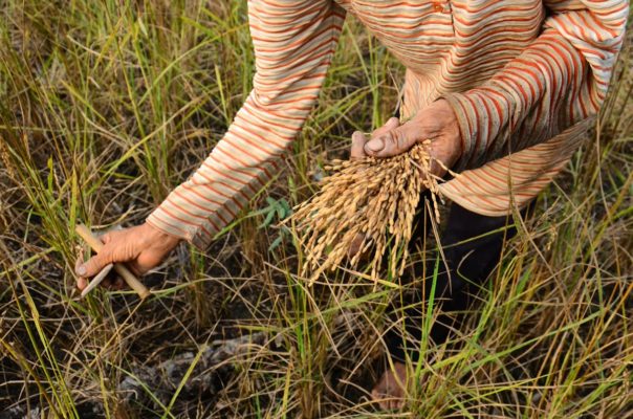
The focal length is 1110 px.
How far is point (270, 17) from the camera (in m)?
1.332
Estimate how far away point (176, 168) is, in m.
1.996
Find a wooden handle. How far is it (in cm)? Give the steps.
Position in the image: (117, 266)
Edge pixels: (77, 225), (147, 295)
Span in the image = sqrt((147 - 77)^2 + (295 - 225)^2) = 99 px
Physical span ≈ 13.0 cm
Distance = focal length * physical span / span in the image = 1110 * 13.0 / 99 = 145.8 cm
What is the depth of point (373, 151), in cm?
113.7
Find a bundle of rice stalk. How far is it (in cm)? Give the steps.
Position in the image: (365, 212)
Edge pixels: (302, 272), (438, 161)
Span in the image = sqrt((438 - 302)^2 + (272 - 161)^2) = 176 px
Physical span ≈ 18.4 cm
Distance = focal length * physical span / span in the image = 1110 * 18.4 / 176 = 116.0 cm
